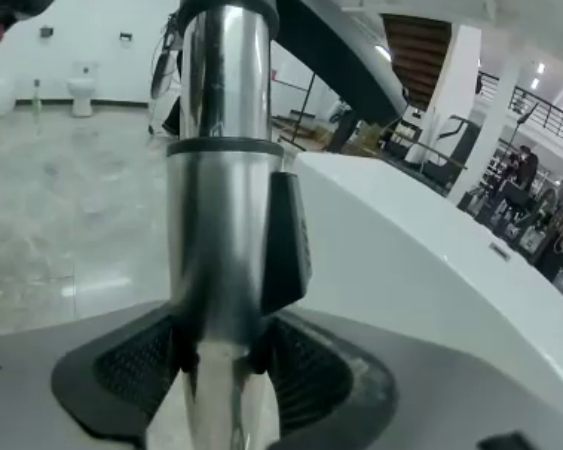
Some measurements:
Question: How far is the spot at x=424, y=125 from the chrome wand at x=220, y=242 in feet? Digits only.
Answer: 13.1

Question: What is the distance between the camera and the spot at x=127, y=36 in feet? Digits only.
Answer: 6.5

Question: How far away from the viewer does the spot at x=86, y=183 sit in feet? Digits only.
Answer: 3.4

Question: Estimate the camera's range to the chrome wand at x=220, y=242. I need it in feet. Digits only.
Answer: 0.2

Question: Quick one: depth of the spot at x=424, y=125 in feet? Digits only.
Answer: 10.1

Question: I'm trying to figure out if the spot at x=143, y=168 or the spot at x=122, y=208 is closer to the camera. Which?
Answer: spot at x=122, y=208

